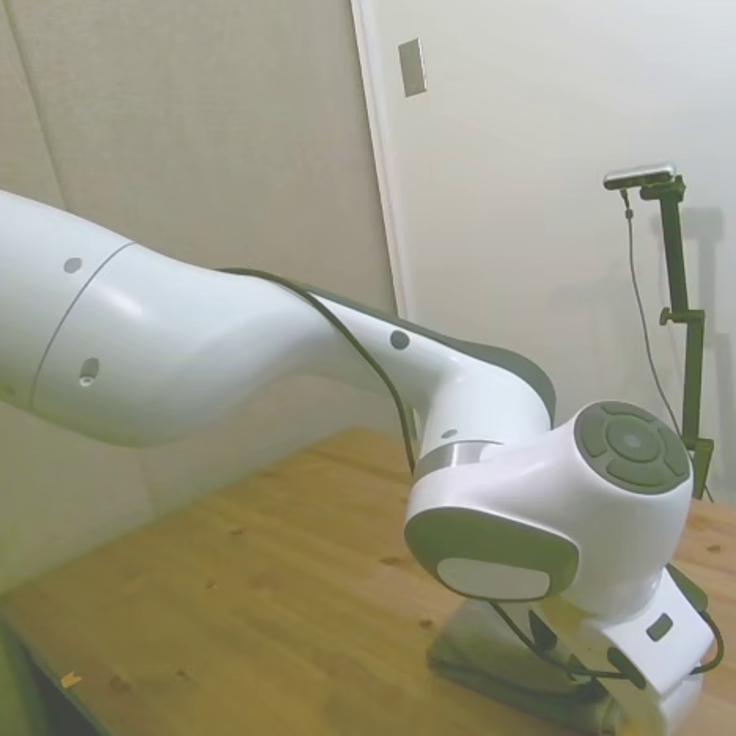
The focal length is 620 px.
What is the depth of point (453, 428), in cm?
41.2
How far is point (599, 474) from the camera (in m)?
0.340
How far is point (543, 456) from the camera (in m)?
0.363
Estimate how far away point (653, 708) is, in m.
0.443
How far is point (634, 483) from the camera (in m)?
0.336
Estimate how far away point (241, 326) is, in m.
0.342
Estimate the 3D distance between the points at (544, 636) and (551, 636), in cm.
1.8
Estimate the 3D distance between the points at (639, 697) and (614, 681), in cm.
2.5
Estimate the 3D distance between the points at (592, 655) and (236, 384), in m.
0.351
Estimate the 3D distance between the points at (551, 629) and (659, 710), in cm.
15.6
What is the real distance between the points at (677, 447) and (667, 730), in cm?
22.7
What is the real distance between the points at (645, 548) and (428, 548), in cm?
12.8
